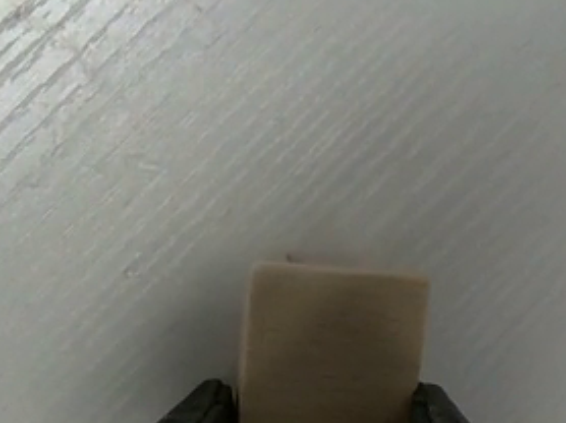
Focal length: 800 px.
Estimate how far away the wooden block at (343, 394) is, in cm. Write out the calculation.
Actual size ≈ 2.9 cm
Edge pixels: (240, 385), (408, 401)
Size in pixels = sqrt((408 - 240)^2 + (401 - 385)^2) = 169 px
Distance from the camera = focal length * actual size / size in pixels = 800 * 2.9 / 169 = 13.7 cm
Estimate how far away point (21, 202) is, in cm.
13.8
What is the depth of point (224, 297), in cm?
14.9
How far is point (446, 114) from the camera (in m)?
0.15
